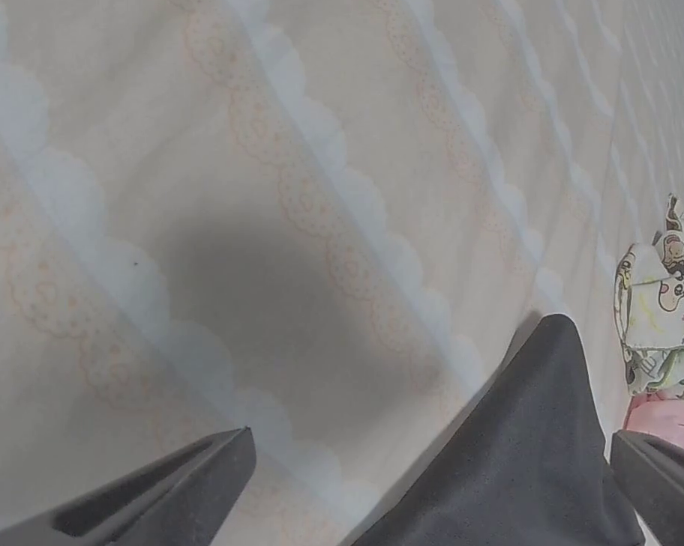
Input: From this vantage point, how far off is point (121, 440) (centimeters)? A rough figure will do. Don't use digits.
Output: ten centimetres
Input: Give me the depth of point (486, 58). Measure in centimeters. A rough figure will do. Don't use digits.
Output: seventeen centimetres
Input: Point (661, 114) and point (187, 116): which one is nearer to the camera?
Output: point (187, 116)
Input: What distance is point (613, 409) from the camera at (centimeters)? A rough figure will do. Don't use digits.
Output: twenty-six centimetres
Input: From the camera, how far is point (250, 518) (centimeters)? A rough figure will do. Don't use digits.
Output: twelve centimetres
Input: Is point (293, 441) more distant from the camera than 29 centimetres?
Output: no
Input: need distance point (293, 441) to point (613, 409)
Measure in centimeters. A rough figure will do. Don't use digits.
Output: twenty-eight centimetres
